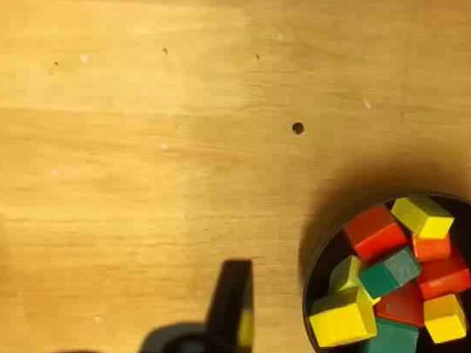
Prompt: If this photo were printed on thin paper and viewed from the printed side, on which side would the red block at (372, 230) be: right or left?
Response: right

Prompt: In a horizontally flipped print of this photo, which half, left or right, should you tell a friend to check for the red block at (372, 230)?
Response: left

